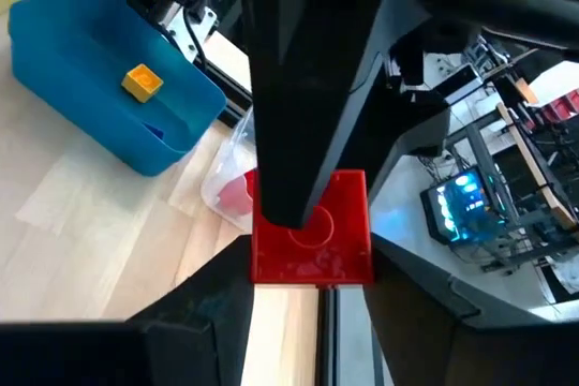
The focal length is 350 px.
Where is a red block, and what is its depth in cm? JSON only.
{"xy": [311, 241], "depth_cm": 9.3}
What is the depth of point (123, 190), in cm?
34.9
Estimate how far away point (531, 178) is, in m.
2.95
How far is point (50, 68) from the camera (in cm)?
30.5
